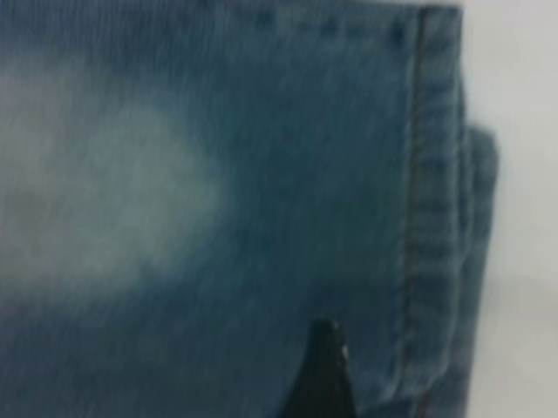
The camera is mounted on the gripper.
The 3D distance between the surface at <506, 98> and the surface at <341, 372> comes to 0.20 m.
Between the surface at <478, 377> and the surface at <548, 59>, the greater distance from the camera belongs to the surface at <548, 59>.
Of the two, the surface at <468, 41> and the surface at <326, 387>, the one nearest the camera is the surface at <326, 387>.
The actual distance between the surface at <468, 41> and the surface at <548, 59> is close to 0.04 m.
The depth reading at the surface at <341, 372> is 0.10 m.
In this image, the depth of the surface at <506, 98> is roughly 0.25 m.
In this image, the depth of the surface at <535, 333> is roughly 0.22 m.
